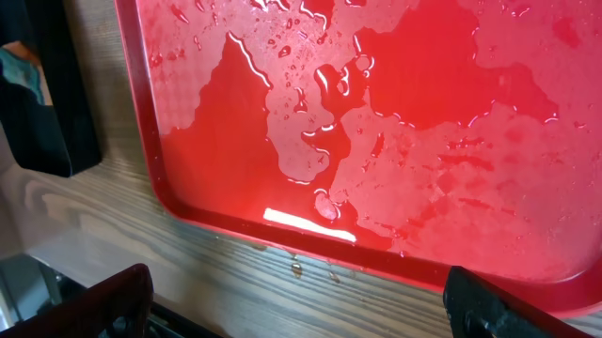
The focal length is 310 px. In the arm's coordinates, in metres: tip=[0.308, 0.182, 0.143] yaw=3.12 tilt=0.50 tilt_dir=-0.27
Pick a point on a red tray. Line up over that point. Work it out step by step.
Red tray: pixel (371, 130)
Where the gripper would land: (396, 160)
Error right in the image: about -0.020 m
Error up in the image: about 0.021 m
Image right, in the arm's axes = (cos(yaw), sin(yaw)) = (cos(3.12), sin(3.12)) = (-1.000, 0.022)
Image up, in the arm's axes = (-sin(yaw), cos(yaw)) = (-0.022, -1.000)
Move = error right * image right + error up * image up = -0.020 * (-1.000, 0.022) + 0.021 * (-0.022, -1.000) = (0.020, -0.021) m
New position = tip + move = (0.308, 0.182) + (0.020, -0.021) = (0.328, 0.161) m
Distance to move = sqrt(0.020^2 + (-0.021)^2) = 0.029 m
Lined up before the move (within 0.02 m)? 0.029 >= 0.02, so no
